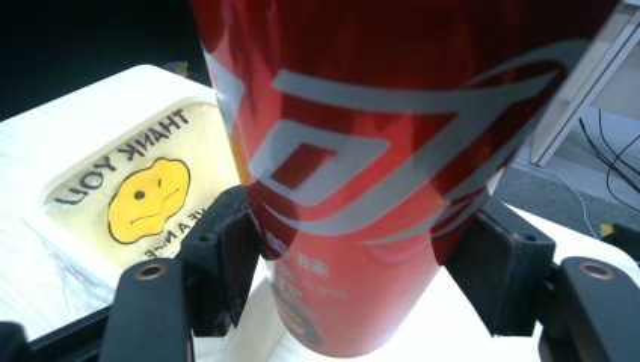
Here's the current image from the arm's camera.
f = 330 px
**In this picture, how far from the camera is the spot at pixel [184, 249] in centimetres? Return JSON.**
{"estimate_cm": 6.9}

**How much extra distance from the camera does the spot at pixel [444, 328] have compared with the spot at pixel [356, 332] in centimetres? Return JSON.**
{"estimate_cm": 20.8}

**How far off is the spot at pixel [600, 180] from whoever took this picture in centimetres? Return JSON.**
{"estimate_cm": 147.2}

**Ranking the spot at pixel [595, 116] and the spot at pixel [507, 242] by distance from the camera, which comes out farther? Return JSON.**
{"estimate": "spot at pixel [595, 116]"}

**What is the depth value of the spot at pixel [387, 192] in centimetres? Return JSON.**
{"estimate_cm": 5.2}

